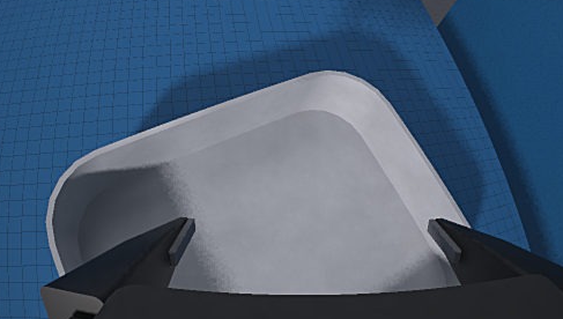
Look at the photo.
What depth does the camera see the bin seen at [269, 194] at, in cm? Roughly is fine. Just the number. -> 28
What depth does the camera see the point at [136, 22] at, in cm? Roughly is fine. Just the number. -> 33
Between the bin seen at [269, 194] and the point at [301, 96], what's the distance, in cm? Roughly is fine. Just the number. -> 8
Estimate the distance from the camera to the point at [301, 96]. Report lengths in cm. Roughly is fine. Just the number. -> 29
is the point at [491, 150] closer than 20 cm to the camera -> No.
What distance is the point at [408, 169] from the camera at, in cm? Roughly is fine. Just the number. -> 28
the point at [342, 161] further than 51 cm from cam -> No.
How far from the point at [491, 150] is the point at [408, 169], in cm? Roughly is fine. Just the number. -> 15
